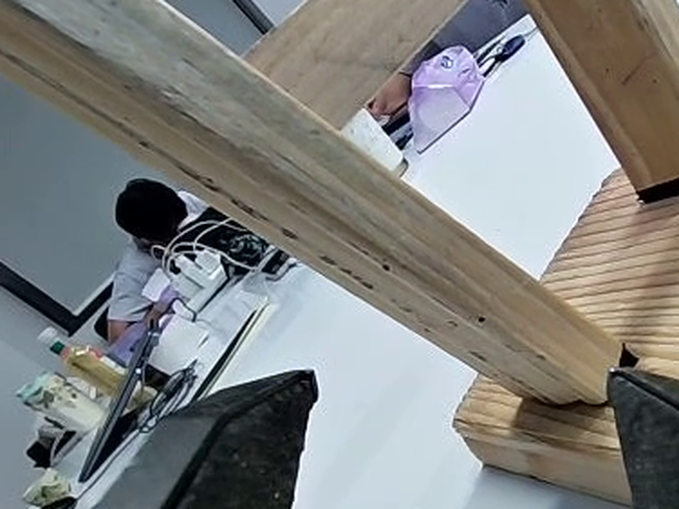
Any idea how far pixel <616, 260> is from pixel <208, 94>? Reply in plain English. -> The real-world distance between pixel <616, 260> and pixel <208, 94> is approximately 14.8 centimetres.
What depth does the camera see pixel <280, 186> at? Reply in plain English. -> Along the camera's viewing axis, pixel <280, 186> is 11.4 centimetres out.
Figure out whether pixel <174, 172> or pixel <656, 49> is nearer the camera. Reply in plain English. -> Between pixel <656, 49> and pixel <174, 172>, the one more in the foreground is pixel <174, 172>.
Which of these is closer to the viewer: pixel <678, 426> or pixel <208, 94>? Reply in plain English. -> For pixel <678, 426> versus pixel <208, 94>, closer to the camera is pixel <678, 426>.
how about pixel <255, 116>, is it farther than 9 centimetres from the camera
True or false? -> true
Can you tell how far pixel <616, 260> is from the camera? Reply in plain English. -> Seen from the camera, pixel <616, 260> lies at a depth of 18.8 centimetres.
If I drew a straight line from pixel <255, 116> to pixel <280, 186>, how long would it be? Reply in plain English. -> The straight-line distance between pixel <255, 116> and pixel <280, 186> is 1.3 centimetres.
